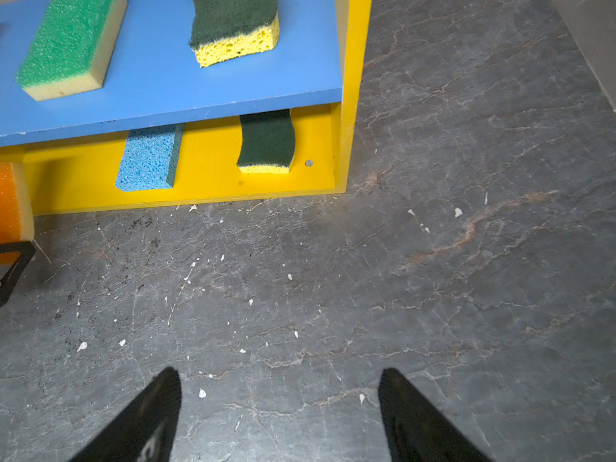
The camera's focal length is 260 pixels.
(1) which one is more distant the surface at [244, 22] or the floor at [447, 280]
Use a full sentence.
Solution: Between the surface at [244, 22] and the floor at [447, 280], the greater distance from the camera belongs to the floor at [447, 280].
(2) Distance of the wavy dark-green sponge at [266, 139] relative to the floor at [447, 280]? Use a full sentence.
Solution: The segment joining the floor at [447, 280] and the wavy dark-green sponge at [266, 139] has a length of 9.6 in.
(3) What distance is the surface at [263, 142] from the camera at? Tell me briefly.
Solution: The surface at [263, 142] is at a depth of 12.2 in.
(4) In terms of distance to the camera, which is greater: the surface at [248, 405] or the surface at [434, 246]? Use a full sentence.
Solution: Given the surface at [248, 405] and the surface at [434, 246], the farther one from the lens is the surface at [434, 246].
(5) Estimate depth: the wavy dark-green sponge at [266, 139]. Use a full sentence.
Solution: The distance from the camera to the wavy dark-green sponge at [266, 139] is 12.2 in.
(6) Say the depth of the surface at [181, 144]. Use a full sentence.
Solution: The image puts the surface at [181, 144] at a depth of 13.7 in.
